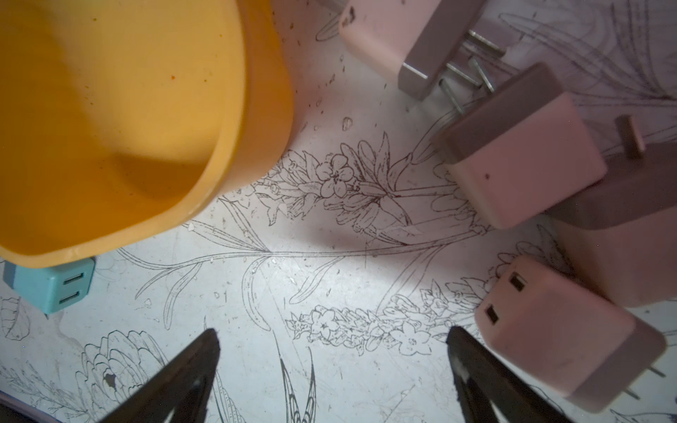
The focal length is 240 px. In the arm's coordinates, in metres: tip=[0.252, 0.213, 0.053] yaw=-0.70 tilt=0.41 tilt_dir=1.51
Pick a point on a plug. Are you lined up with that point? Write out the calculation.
Plug: at (577, 341)
Going straight down, the gripper lands at: (354, 290)
Offset right in the picture ~ 0.092 m
Offset up in the picture ~ 0.003 m
Picture right, in the arm's axes = (cos(yaw), sin(yaw)) = (cos(-0.70), sin(-0.70)) = (0.765, -0.644)
Picture up, in the arm's axes = (-sin(yaw), cos(yaw)) = (0.644, 0.765)
Move = offset right * picture right + offset up * picture up = 0.092 * (0.765, -0.644) + 0.003 * (0.644, 0.765) = (0.072, -0.057) m
New position = tip + move = (0.252, 0.213) + (0.072, -0.057) = (0.324, 0.156) m
Distance to move = sqrt(0.072**2 + (-0.057)**2) = 0.092 m
Lined up (within 0.02 m)? 0.092 >= 0.02, so no
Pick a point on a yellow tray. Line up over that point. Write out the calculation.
Yellow tray: at (146, 109)
Going straight down, the gripper lands at: (354, 290)
Offset right in the picture ~ -0.134 m
Offset up in the picture ~ 0.100 m
Picture right, in the arm's axes = (cos(yaw), sin(yaw)) = (cos(-0.70), sin(-0.70)) = (0.765, -0.644)
Picture up, in the arm's axes = (-sin(yaw), cos(yaw)) = (0.644, 0.765)
Move = offset right * picture right + offset up * picture up = -0.134 * (0.765, -0.644) + 0.100 * (0.644, 0.765) = (-0.038, 0.163) m
New position = tip + move = (0.252, 0.213) + (-0.038, 0.163) = (0.214, 0.376) m
Distance to move = sqrt((-0.038)**2 + 0.163**2) = 0.167 m
Lined up already (within 0.02 m)? 0.167 >= 0.02, so no
